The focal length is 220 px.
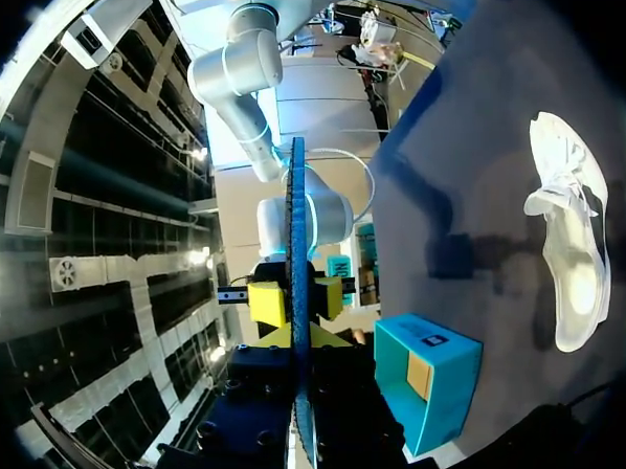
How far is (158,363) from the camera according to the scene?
3470mm

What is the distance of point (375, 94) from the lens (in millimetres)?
2226

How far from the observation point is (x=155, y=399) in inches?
115.30

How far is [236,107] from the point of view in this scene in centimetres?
36.3

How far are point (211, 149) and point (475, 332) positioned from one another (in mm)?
2180

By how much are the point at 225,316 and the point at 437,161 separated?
7084mm

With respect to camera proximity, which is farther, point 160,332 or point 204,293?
point 204,293

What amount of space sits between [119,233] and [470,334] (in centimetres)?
497.6

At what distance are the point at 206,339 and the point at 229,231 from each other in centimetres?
539.1

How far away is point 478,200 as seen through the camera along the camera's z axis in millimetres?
354

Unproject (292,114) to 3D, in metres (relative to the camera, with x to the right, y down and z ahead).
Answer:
(-0.206, -1.288, 2.124)

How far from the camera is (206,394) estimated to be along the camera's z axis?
5.085 meters

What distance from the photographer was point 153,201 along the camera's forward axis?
421.0 cm

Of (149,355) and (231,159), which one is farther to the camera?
(149,355)

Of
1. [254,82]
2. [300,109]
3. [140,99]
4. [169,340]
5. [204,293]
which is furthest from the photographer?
[204,293]

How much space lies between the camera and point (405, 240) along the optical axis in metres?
0.708

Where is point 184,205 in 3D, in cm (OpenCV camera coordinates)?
(-360.3, -83.2, 546.6)

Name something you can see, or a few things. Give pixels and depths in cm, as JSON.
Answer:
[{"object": "thin blue-edged black insole", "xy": [298, 244], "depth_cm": 10.1}]
